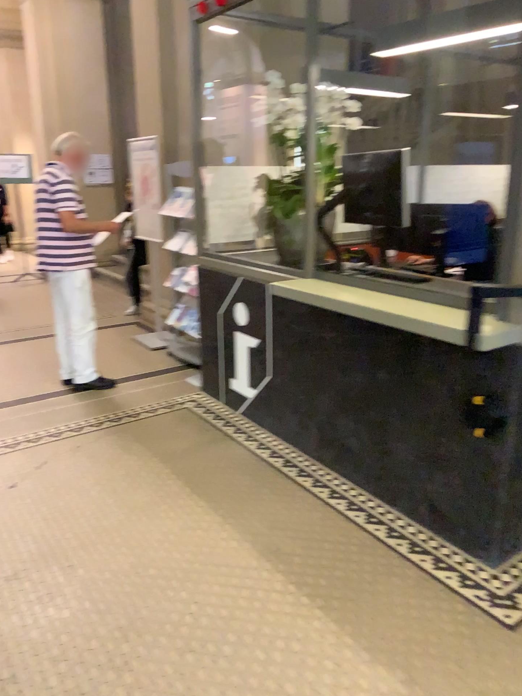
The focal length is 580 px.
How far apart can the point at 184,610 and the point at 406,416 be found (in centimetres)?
121

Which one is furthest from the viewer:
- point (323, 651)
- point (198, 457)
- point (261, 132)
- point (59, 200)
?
point (261, 132)

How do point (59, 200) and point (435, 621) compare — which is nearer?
point (435, 621)

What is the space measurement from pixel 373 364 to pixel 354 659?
1.25 m

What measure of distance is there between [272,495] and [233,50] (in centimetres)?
336

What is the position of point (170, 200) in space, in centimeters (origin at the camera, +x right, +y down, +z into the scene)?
(-74, -121, 477)

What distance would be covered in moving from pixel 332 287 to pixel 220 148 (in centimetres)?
238

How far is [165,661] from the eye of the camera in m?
1.87

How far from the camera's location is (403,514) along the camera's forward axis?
2.62 m

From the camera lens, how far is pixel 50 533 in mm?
2554

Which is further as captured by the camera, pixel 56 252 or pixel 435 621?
pixel 56 252

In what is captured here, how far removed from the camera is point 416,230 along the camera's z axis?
12.8ft

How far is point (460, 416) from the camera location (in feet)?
7.57

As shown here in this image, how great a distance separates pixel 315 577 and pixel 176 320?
10.1 feet

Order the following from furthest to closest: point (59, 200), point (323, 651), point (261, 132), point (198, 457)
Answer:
point (261, 132) > point (59, 200) > point (198, 457) > point (323, 651)

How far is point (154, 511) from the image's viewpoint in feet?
8.87

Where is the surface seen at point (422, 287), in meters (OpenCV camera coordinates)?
(0.71, -0.27, 2.57)

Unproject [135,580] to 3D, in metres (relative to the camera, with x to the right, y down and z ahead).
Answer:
(-0.49, 0.90, 2.25)

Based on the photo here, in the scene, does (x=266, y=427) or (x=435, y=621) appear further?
(x=266, y=427)

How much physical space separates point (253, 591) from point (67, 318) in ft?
8.80

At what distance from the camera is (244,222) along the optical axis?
12.9ft

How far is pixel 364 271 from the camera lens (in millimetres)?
3116

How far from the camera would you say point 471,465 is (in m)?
2.31
